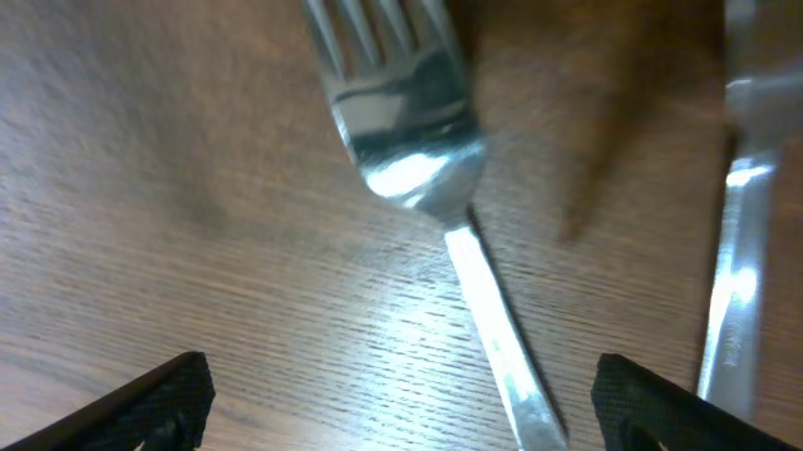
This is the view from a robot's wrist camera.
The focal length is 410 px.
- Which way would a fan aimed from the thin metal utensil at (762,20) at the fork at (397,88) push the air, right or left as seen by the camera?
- left
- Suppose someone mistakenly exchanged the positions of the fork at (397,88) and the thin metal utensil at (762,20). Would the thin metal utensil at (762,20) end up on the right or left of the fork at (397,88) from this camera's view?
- left
